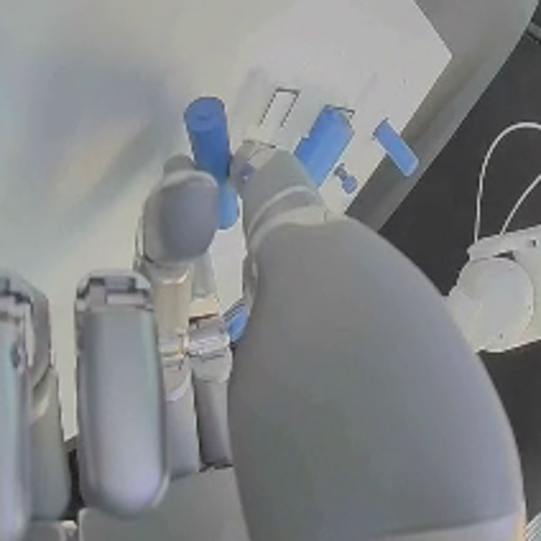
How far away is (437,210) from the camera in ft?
2.491

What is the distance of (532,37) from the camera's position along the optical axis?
0.539 metres

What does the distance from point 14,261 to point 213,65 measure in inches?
4.14

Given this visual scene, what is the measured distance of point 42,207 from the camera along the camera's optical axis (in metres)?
0.113

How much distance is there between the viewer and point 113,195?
13.7cm

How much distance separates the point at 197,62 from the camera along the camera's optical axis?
0.121m

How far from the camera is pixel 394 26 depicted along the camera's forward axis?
19.7cm

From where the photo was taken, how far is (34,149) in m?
0.095

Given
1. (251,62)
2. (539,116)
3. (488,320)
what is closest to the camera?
(251,62)

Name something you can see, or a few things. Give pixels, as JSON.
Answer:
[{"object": "blue block", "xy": [207, 133]}]

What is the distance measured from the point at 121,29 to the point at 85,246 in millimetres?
85

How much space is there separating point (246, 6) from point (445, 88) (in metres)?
0.365

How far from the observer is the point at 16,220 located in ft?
0.351

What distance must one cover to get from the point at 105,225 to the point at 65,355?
0.094 metres

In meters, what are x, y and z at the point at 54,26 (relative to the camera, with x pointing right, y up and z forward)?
(-0.060, 0.054, 0.074)

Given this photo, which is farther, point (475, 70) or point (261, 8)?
point (475, 70)

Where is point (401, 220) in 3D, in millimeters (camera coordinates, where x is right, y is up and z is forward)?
(328, 98, 817)

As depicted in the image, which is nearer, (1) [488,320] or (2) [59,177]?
(2) [59,177]
